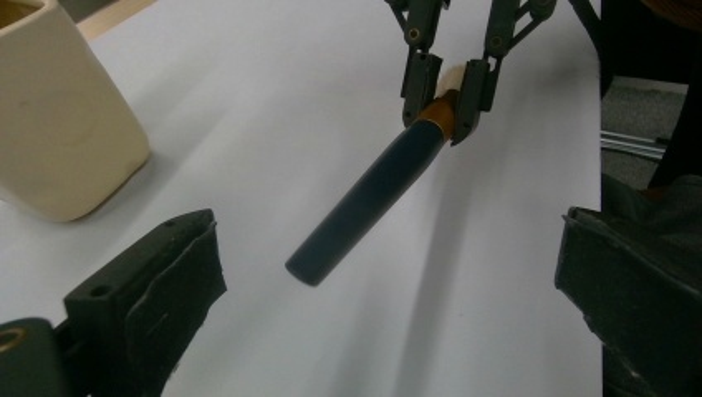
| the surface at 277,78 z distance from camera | 322 millimetres |
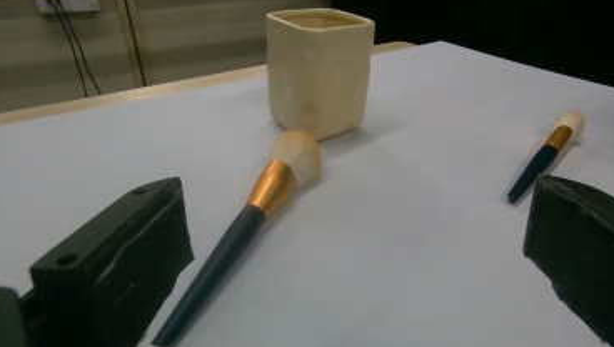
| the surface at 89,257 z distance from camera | 62 millimetres |
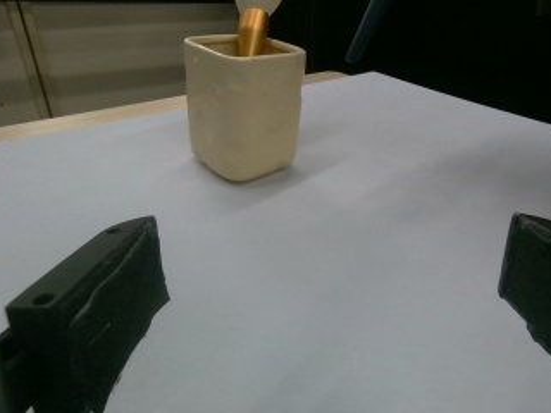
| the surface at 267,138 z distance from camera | 318 millimetres |
